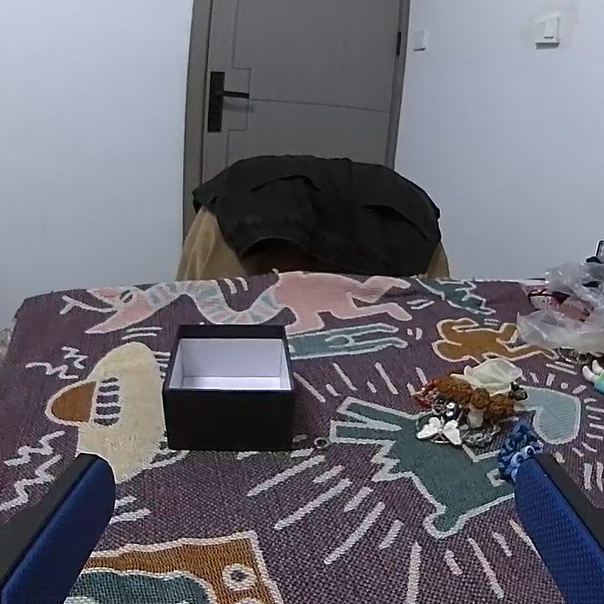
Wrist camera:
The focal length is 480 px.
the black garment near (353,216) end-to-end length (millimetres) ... 491
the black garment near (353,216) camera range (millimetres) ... 912
